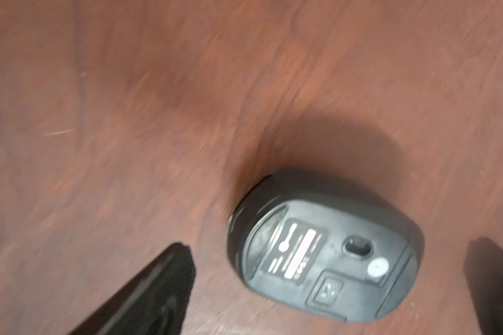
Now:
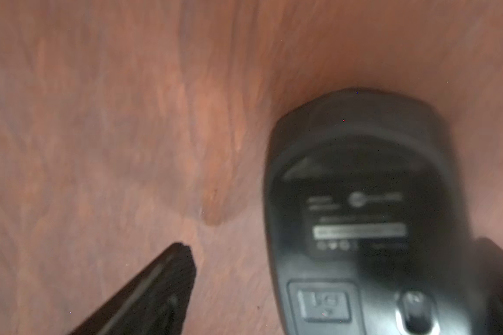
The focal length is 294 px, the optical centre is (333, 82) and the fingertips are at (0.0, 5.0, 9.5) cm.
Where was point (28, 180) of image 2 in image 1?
[65, 176]
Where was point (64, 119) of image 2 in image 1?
[131, 131]
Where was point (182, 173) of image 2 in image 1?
[206, 189]
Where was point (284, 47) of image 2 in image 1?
[305, 118]
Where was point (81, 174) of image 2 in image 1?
[120, 178]
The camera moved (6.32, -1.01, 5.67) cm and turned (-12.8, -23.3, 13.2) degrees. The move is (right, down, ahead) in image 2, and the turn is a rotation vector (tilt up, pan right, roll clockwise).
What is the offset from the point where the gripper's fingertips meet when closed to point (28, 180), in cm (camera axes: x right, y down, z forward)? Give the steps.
In image 1: (65, 176)
Lens distortion: small
Without the rotation = (65, 176) rotated by (12.8, 23.3, -13.2) degrees = (252, 127)
Shift in x = 252 - 28 = 224 px
Pixels from centre = 252 - 333 = -81 px
Depth = (focal length * move right - pixels from centre * move ahead) / shift = (294 * 6.32 - (-81) * 5.67) / 224 = (1858.08 - (-459.27)) / 224 = 2317.35 / 224 = 10.3 cm
Right of the camera ~ -10.7 cm
Down from the camera ~ 3.3 cm
From the fingertips = (right, down, depth) - fingertips = (-10.7, 3.3, 10.3) - (0.0, 5.0, 9.5) = (-10.7, -1.7, 0.8) cm
If I closed now, would that point be between the fingertips? no
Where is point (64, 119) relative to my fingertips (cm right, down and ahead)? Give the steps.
In image 1: (131, 131)
Lens distortion: small
Without the rotation = (131, 131) rotated by (12.8, 23.3, -13.2) degrees = (283, 87)
Shift in x = 283 - 64 = 219 px
Pixels from centre = 283 - 333 = -50 px
Depth = (focal length * move right - pixels from centre * move ahead) / shift = (294 * 6.32 - (-50) * 5.67) / 219 = (1858.08 - (-283.5)) / 219 = 2141.58 / 219 = 9.8 cm
Right of the camera = (x - centre x) * depth / focal length = (64 - 333) * 9.8 / 294 = -9.0 cm
Down from the camera = (y - centre y) * depth / focal length = (119 - 82) * 9.8 / 294 = 1.2 cm
From the fingertips = (right, down, depth) - fingertips = (-9.0, 1.2, 9.8) - (0.0, 5.0, 9.5) = (-9.0, -3.8, 0.3) cm
If I closed now, would that point be between the fingertips? no
